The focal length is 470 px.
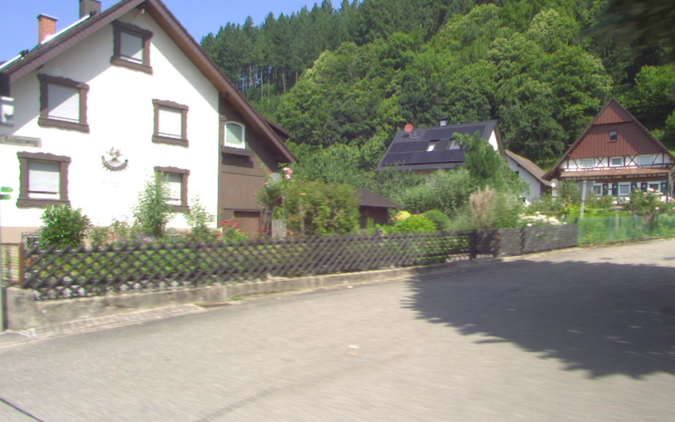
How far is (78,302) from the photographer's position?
7787 millimetres

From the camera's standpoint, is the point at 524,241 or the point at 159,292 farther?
the point at 524,241

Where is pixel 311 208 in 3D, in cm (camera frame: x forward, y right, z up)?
(1294, -67, 5)

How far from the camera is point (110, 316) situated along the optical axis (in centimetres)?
794

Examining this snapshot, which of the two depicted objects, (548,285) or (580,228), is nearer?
(548,285)

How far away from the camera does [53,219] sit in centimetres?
1390

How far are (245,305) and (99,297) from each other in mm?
2273

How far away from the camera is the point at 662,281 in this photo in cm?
902

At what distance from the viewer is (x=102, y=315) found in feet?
26.1

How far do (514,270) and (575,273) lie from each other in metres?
1.47

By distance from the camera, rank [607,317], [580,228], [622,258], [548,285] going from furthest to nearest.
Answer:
[580,228]
[622,258]
[548,285]
[607,317]

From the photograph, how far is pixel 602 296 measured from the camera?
25.7ft

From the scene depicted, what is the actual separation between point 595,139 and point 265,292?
4186 centimetres

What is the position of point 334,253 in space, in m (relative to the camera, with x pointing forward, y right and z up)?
(10.26, -0.05, -0.90)

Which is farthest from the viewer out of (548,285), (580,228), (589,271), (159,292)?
(580,228)

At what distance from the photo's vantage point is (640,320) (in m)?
6.09

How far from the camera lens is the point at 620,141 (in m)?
40.4

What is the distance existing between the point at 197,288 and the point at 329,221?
17.5 feet

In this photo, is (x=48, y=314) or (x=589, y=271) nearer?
(x=48, y=314)

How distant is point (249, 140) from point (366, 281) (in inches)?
499

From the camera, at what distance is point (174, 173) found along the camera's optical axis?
63.8 ft

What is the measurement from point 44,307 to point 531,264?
1132 centimetres

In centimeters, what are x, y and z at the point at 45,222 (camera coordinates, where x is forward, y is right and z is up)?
(1631, -943, -38)
